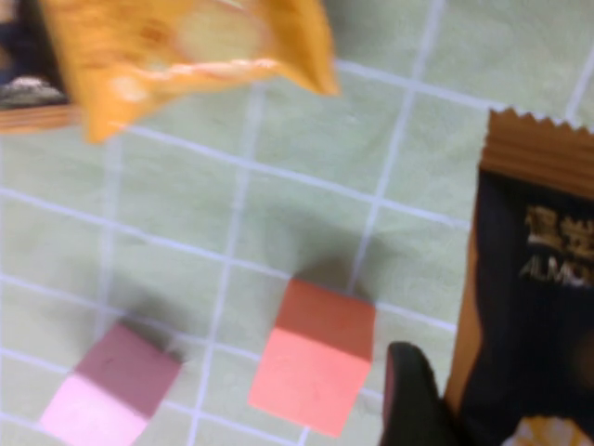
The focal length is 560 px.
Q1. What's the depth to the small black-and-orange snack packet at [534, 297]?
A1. 8.4cm

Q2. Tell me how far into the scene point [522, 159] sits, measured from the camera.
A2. 9.4cm

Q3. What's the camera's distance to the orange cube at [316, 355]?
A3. 18.1cm

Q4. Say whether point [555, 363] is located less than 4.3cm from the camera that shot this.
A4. nope

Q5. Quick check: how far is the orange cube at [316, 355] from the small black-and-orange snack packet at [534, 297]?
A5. 10.6cm

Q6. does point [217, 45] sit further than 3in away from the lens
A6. yep

